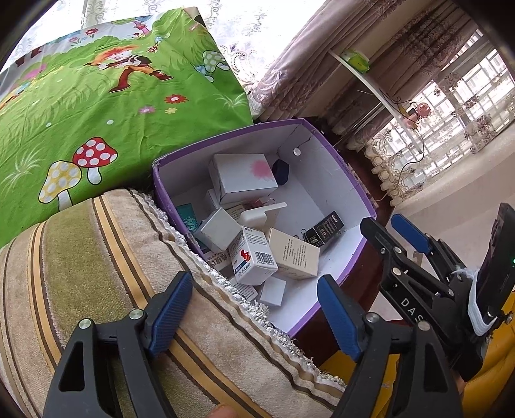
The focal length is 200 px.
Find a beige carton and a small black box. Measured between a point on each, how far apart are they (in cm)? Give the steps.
Beige carton: at (293, 253), depth ≈ 29.4 cm
Small black box: at (325, 228), depth ≈ 36.0 cm
Gap in the image plane ≈ 8.5 cm
Depth gap = 36.0 - 29.4 = 6.6 cm
Total distance = √(gap in the image plane² + depth gap²) = √(8.5² + 6.6²) = 10.8 cm
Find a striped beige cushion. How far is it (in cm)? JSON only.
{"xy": [96, 263], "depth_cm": 8.6}
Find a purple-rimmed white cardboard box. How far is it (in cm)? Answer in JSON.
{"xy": [352, 192], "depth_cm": 35.2}
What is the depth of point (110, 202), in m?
0.142
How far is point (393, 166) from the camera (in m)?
1.326
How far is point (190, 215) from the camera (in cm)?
26.8
